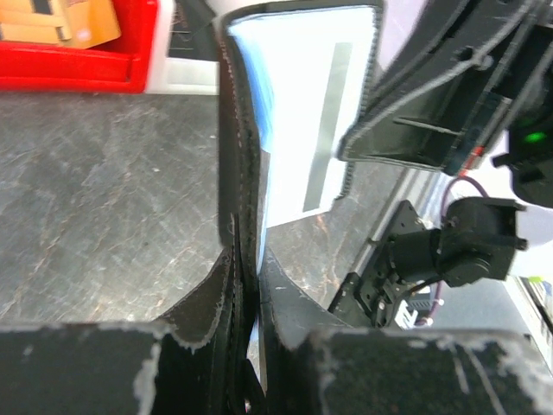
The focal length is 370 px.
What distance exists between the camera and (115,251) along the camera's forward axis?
0.27m

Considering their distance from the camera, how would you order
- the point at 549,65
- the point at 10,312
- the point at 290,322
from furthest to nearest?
1. the point at 10,312
2. the point at 549,65
3. the point at 290,322

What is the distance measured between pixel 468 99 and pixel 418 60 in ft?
0.12

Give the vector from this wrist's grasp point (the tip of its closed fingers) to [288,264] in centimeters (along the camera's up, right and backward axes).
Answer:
(-4.0, 2.3, -23.4)

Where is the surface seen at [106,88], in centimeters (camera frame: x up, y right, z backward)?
(8.6, -12.3, -26.3)

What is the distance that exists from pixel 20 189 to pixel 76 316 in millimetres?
92

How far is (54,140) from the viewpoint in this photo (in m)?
0.26

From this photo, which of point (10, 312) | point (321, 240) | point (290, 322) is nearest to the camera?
point (290, 322)

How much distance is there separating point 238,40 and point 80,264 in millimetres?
202

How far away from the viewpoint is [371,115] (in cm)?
18.8

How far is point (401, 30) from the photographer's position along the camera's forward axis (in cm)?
61.1

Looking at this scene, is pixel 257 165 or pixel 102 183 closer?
pixel 257 165

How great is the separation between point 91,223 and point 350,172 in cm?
18.5

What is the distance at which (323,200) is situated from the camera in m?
0.21

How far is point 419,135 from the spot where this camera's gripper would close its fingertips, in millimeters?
131

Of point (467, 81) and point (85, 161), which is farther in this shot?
point (85, 161)

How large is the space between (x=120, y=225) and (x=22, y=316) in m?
0.09

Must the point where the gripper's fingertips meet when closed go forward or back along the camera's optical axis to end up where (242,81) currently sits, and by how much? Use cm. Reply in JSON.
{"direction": "back", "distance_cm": 3.9}

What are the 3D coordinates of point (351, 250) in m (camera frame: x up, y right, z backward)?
(-0.052, 0.090, -0.459)

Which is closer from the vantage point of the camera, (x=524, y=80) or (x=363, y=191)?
(x=524, y=80)

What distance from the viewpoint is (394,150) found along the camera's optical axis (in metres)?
0.21

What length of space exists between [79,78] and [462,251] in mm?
396

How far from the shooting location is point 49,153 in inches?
9.97

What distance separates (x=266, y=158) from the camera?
0.349 feet

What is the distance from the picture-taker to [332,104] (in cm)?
17.8

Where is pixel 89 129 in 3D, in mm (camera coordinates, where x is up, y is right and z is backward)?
(60, -144, -277)

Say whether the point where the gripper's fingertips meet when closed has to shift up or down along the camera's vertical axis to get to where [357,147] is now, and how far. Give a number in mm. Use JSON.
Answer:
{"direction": "up", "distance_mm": 50}
